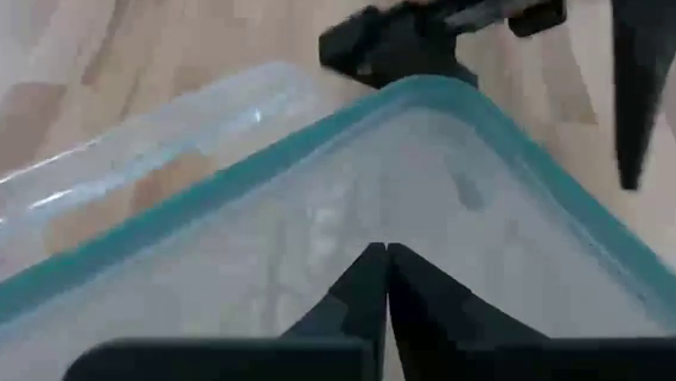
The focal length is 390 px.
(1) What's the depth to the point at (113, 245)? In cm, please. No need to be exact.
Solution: Somewhere near 15 centimeters.
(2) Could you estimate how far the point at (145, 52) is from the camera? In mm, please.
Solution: The camera is 202 millimeters from the point at (145, 52).
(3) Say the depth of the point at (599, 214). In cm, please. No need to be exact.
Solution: 18 centimeters, roughly.
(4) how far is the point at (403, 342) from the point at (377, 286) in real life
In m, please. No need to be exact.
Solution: I'd say 0.02 meters.
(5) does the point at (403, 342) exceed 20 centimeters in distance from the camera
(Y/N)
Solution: N
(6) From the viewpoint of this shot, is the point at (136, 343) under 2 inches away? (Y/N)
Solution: Y
